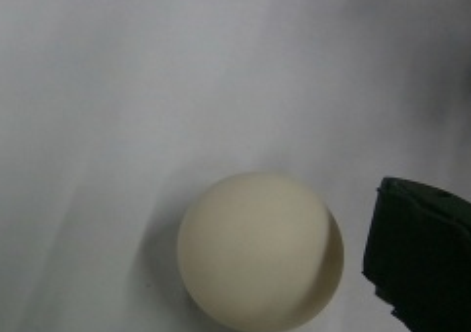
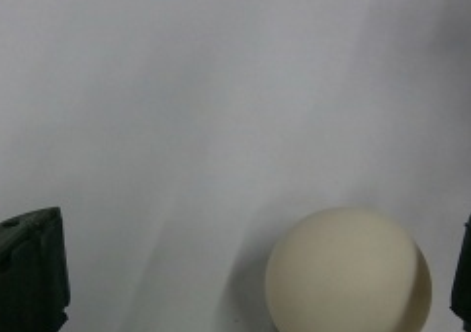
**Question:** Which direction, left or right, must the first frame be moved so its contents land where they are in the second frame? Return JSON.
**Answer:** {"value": "right"}

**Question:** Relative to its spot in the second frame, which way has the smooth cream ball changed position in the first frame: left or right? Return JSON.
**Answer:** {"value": "left"}

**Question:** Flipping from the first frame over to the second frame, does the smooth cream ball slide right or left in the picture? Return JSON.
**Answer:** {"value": "right"}

